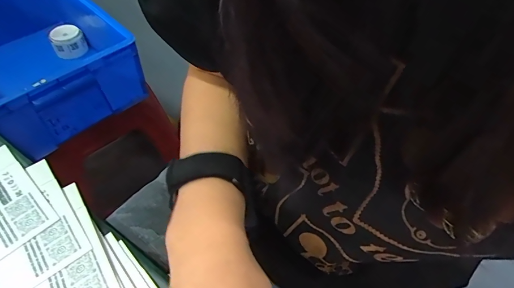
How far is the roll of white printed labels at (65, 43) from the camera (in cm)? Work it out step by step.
Edges: (61, 24), (76, 58)
True span ≈ 8.7 cm
Span in pixels = √((76 - 61)² + (58 - 24)²) = 37 px
Focal length ≈ 330 px
Distance from the camera = focal length · true span / span in pixels = 330 · 8.7 / 37 = 77.6 cm
